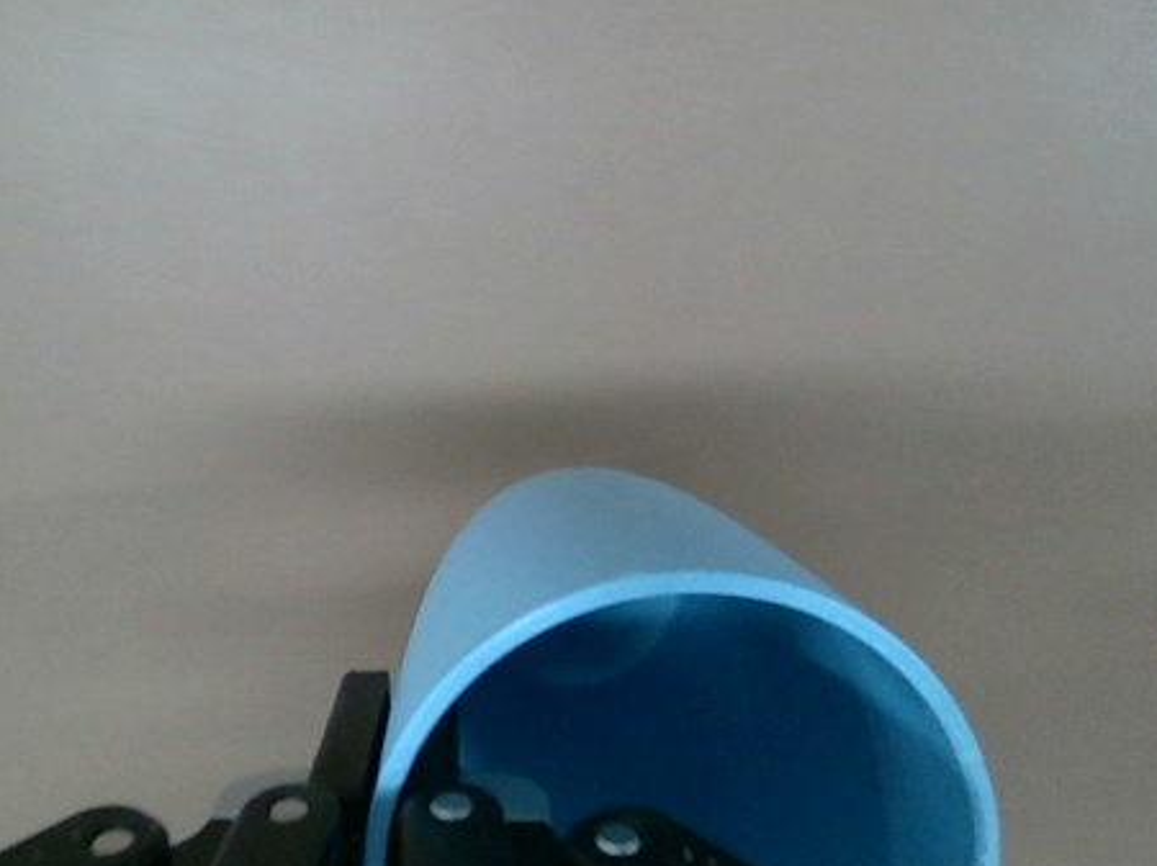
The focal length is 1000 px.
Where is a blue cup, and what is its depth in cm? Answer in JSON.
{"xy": [623, 651], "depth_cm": 25.4}
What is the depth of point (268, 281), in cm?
32.7
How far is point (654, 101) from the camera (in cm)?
32.3
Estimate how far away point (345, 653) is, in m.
0.350
